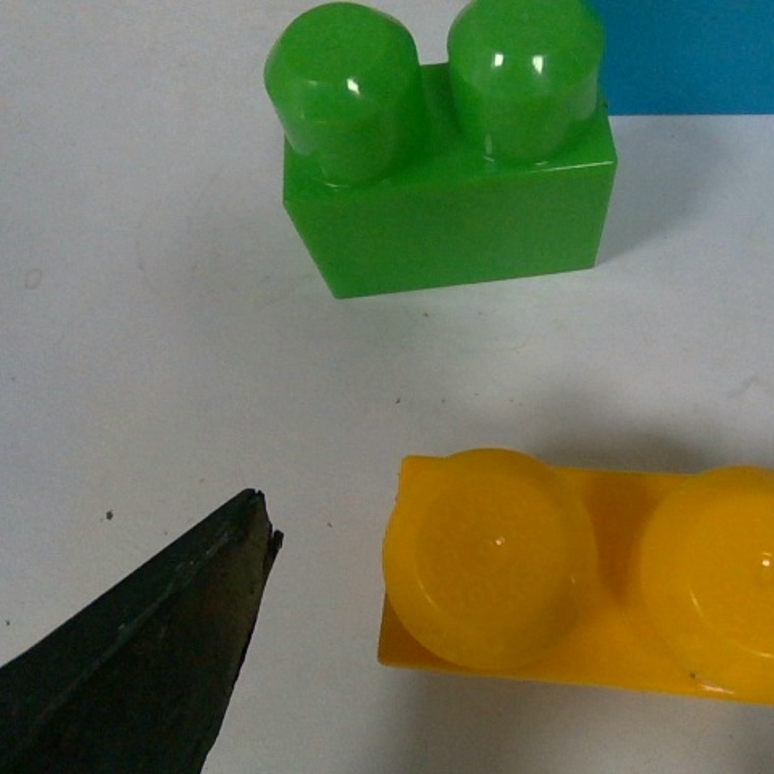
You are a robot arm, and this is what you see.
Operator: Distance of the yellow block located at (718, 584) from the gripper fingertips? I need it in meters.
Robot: 0.035 metres.
